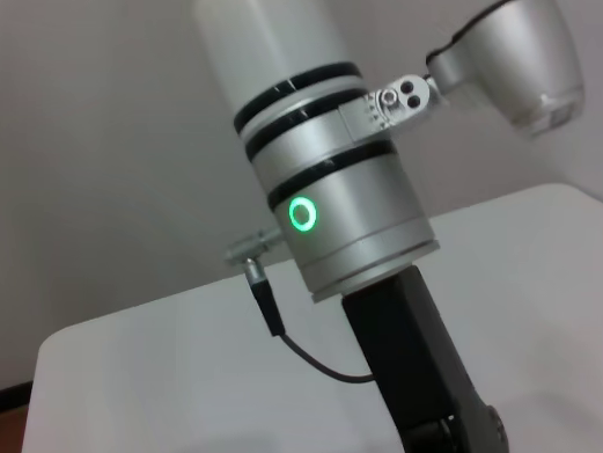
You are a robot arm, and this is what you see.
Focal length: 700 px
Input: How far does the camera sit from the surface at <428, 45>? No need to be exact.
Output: Approximately 35in.
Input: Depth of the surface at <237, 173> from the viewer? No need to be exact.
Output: Estimated at 50in.
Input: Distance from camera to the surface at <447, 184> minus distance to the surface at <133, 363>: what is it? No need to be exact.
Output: 14in.
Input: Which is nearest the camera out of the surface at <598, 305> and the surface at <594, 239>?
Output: That would be the surface at <598, 305>.
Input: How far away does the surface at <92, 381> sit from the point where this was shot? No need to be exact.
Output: It's roughly 24in from the lens.
